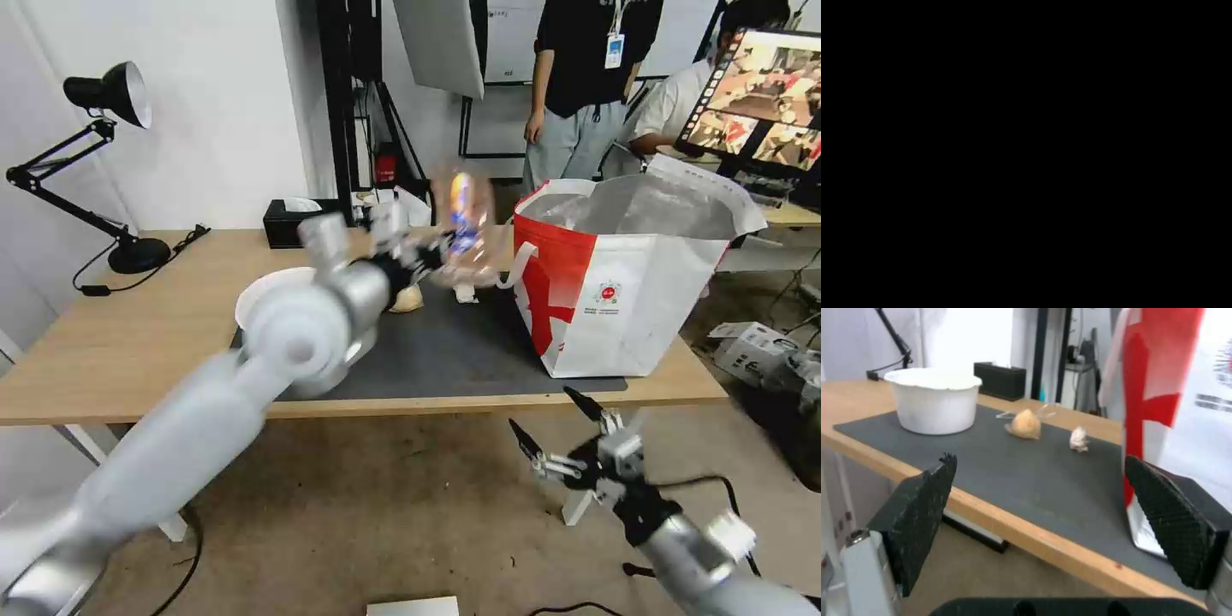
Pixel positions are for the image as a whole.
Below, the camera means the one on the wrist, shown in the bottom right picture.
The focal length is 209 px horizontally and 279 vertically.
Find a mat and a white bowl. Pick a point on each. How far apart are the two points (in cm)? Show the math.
Mat: pixel (1013, 470), depth: about 41.9 cm
White bowl: pixel (935, 399), depth: about 45.4 cm
Gap in the image plane: about 21.0 cm
Depth gap = 45.4 - 41.9 = 3.5 cm
Distance = sqrt(gap in the image plane^2 + depth gap^2) = sqrt(21.0^2 + 3.5^2) = 21.3 cm
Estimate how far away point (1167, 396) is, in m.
0.248
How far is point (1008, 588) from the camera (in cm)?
116.4
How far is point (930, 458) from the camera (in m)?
0.425
